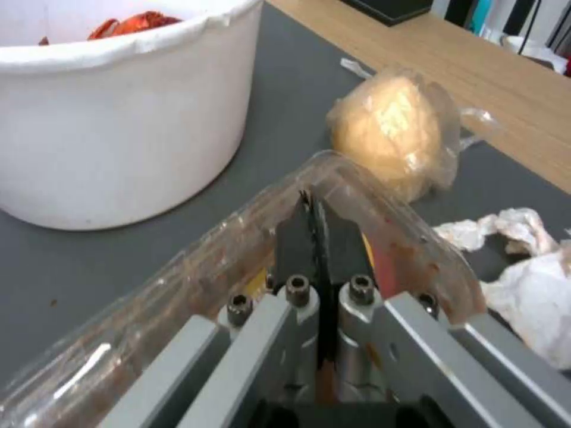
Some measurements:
Can you tell how far the bowl @ column 118, row 119 is from the camera?
I'd say 0.132m.
Estimate how far from the lens the ball @ column 393, row 132 is.
The depth is 0.190m.
hey which is further back, the spot at column 398, row 350 or the crumpled white tissue @ column 536, row 286
The crumpled white tissue @ column 536, row 286 lies farther out.
what depth is the spot at column 231, row 146 at
Close to 0.214m.
Work out how far the spot at column 249, row 197 is from the camera's viewpoint.
It's 0.209m away.
